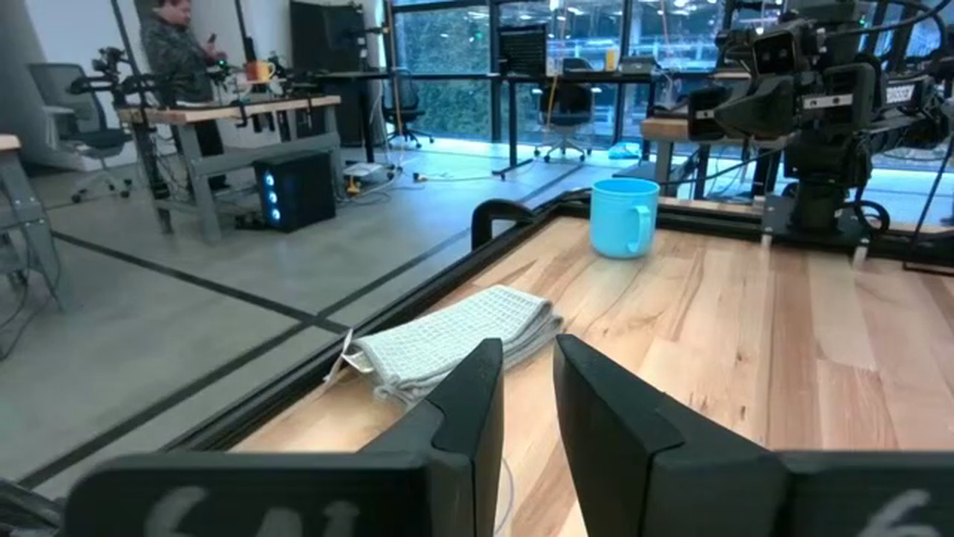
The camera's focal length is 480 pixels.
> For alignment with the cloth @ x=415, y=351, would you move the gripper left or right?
left
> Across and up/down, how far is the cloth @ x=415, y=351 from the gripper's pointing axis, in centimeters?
left: 6.7 centimeters, down: 14.5 centimeters
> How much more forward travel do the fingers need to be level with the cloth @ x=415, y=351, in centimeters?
~26.3 centimeters
